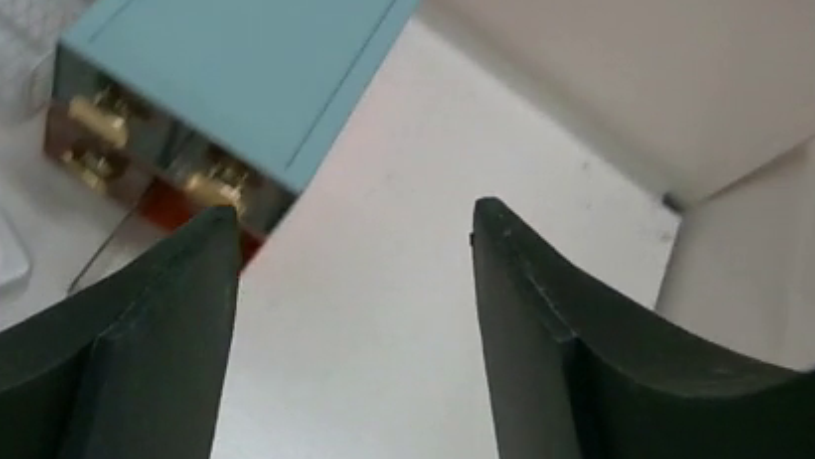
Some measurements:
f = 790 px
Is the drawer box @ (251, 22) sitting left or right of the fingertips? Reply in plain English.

From what I can see, left.

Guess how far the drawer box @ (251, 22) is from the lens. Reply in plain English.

Estimated at 0.492 m.

